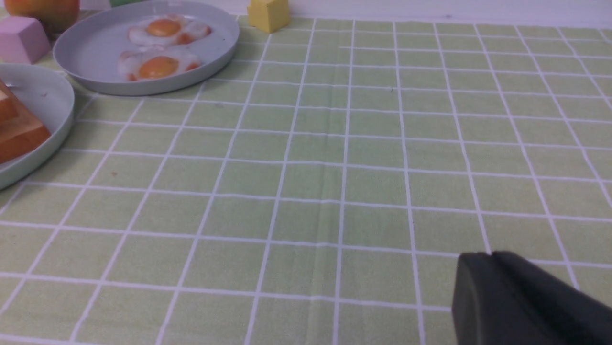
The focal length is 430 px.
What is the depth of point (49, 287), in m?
0.27
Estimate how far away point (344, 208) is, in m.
0.31
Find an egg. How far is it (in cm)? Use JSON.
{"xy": [169, 30], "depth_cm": 49.4}
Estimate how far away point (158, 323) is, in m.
0.25
